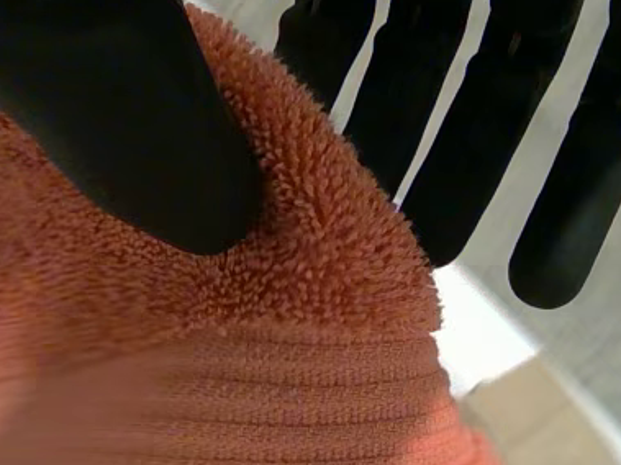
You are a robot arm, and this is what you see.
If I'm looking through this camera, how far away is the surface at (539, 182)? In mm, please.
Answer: About 609 millimeters.
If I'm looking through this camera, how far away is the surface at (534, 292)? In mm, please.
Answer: About 119 millimeters.
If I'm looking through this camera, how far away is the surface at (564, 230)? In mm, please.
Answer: About 116 millimeters.
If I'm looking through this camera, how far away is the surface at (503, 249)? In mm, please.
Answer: About 639 millimeters.
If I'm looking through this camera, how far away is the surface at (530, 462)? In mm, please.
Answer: About 334 millimeters.
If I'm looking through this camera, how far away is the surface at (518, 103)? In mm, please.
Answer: About 126 millimeters.
